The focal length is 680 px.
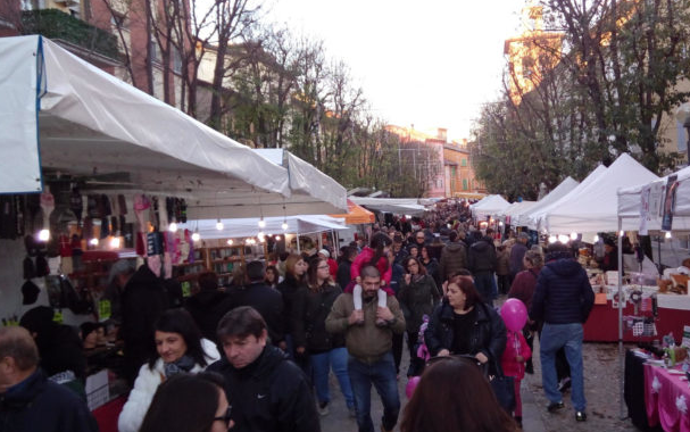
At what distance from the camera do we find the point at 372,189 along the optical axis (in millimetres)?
43599

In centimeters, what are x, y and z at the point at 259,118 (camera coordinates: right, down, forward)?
(-271, -310, 2174)

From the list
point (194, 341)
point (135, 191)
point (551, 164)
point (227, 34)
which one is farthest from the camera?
point (551, 164)

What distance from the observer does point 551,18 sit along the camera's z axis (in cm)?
1777

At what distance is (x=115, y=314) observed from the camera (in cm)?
874

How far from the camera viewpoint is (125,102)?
3.75m

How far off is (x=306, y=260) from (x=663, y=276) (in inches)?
294

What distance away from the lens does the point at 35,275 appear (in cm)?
712

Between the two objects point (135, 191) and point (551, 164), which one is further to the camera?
point (551, 164)

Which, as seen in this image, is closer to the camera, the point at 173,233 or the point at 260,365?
the point at 260,365

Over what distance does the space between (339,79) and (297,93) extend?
751cm

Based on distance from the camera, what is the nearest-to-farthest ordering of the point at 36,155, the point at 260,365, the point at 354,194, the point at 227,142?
the point at 36,155 < the point at 260,365 < the point at 227,142 < the point at 354,194

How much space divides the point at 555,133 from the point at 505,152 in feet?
22.5

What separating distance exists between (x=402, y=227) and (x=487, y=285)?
24.2m

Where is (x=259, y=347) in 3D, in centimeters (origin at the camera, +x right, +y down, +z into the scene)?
(-42, 66, 343)

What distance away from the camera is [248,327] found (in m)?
3.37

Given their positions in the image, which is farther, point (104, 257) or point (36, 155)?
point (104, 257)

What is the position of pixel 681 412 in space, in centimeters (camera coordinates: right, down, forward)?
(276, 161, 546)

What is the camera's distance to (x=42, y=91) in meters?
2.97

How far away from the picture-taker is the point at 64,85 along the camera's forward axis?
307 cm

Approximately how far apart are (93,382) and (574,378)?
4895mm

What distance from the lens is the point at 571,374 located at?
7.40 meters

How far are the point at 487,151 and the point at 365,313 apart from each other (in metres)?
36.8
